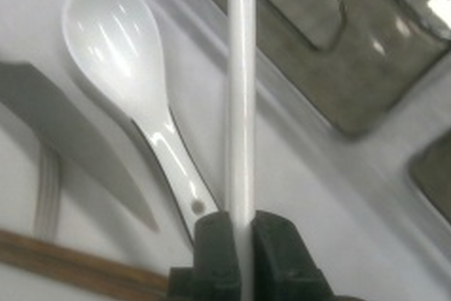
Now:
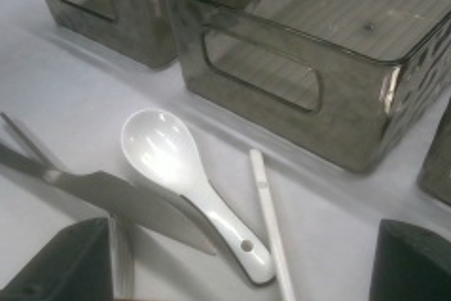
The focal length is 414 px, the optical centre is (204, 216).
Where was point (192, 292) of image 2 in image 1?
[125, 246]
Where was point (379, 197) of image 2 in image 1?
[361, 172]
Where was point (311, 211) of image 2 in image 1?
[282, 171]
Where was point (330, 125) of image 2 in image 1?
[335, 75]
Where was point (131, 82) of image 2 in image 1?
out of view
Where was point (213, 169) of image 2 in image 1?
[178, 86]
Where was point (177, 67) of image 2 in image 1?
out of view
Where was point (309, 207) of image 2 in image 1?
[281, 166]
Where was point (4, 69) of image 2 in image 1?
out of view
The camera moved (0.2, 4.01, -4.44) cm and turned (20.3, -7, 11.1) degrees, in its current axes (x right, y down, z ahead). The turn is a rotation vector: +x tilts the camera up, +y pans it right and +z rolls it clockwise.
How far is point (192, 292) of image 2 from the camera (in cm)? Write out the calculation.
Same point in image 1: (125, 246)
Lens distortion: small
With the camera's turn undone = (125, 246) rotated by (-20.3, 7, -11.1) degrees = (194, 413)
Parallax in y = 413 - 292 = 121 px
Pixels from centre = 413 - 216 = 197 px
Depth = (focal length * move down - pixels from centre * move ahead) / parallax = (414 * 4.01 - 197 * (-4.44)) / 121 = (1660.14 - (-874.68)) / 121 = 2534.82 / 121 = 20.9 cm
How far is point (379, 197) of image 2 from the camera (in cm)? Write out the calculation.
Same point in image 1: (361, 172)
Lens distortion: small
With the camera's turn undone = (361, 172) rotated by (-20.3, 7, -11.1) degrees = (427, 285)
Parallax in y = 285 - 197 = 88 px
Pixels from centre = 285 - 216 = 69 px
Depth = (focal length * move down - pixels from centre * move ahead) / parallax = (414 * 4.01 - 69 * (-4.44)) / 88 = (1660.14 - (-306.36)) / 88 = 1966.5 / 88 = 22.3 cm
